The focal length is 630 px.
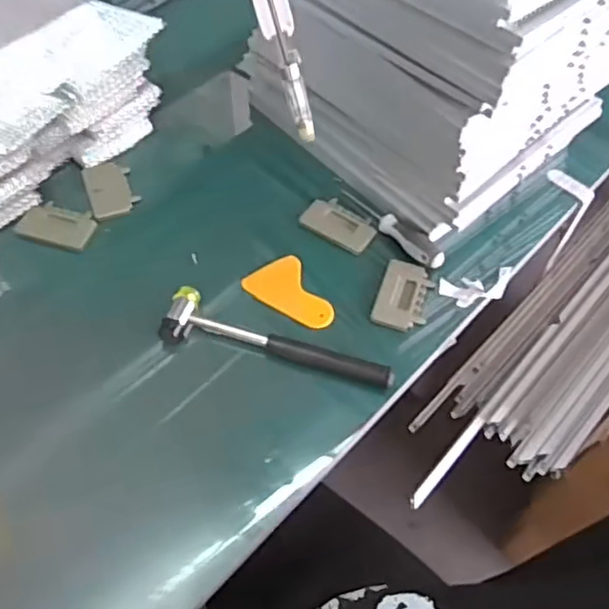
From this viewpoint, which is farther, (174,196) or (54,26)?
(174,196)

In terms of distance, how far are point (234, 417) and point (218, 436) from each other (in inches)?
1.85

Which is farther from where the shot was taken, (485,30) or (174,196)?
(174,196)

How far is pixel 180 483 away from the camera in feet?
3.81

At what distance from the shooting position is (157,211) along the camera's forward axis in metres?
1.13

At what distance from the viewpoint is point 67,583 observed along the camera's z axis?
3.468 feet

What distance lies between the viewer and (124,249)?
113.0cm

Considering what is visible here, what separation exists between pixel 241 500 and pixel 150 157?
642mm

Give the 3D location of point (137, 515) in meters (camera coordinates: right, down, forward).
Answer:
(-0.297, 0.377, 1.130)

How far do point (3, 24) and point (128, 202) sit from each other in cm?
33.3

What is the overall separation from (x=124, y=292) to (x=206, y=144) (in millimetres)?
292

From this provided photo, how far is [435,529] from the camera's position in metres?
1.32

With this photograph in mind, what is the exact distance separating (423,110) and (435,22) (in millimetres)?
125

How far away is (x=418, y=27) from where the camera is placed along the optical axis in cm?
54.3

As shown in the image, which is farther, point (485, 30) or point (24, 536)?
point (24, 536)

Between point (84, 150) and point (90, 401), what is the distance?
0.47m

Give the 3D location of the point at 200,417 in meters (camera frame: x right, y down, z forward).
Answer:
(-0.194, 0.211, 1.179)

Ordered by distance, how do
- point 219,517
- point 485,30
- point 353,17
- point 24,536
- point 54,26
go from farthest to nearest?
point 219,517
point 24,536
point 54,26
point 353,17
point 485,30

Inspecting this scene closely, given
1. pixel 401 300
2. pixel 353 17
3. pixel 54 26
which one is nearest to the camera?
pixel 353 17

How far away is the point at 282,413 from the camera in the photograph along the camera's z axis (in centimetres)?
119.5

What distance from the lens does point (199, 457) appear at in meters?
1.18

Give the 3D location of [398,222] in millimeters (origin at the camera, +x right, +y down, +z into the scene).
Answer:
(110, -97, 744)

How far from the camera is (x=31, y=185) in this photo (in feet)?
2.45
